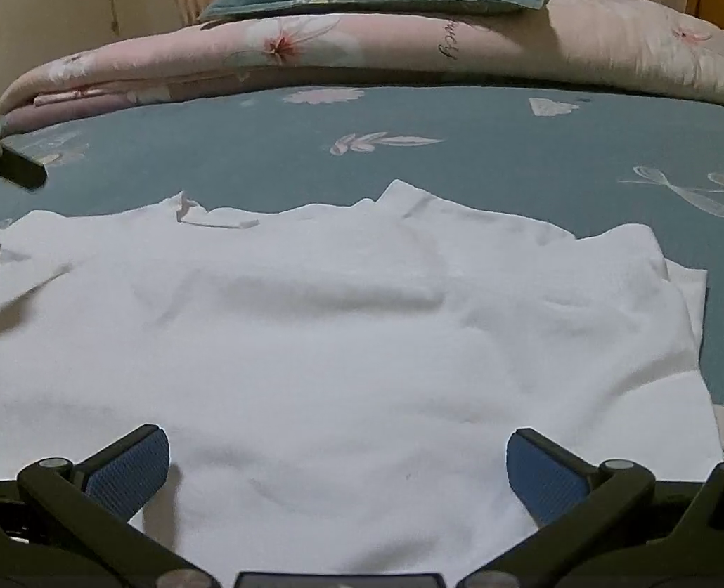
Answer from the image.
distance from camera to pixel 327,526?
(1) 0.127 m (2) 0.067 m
(1)

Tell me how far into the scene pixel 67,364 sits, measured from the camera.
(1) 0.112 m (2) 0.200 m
(2)

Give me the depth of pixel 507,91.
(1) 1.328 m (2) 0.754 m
(2)

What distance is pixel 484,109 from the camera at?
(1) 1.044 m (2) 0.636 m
(2)

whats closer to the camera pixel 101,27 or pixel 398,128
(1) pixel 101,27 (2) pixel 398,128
(2)

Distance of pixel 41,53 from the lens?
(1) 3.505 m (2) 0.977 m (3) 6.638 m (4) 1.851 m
(4)

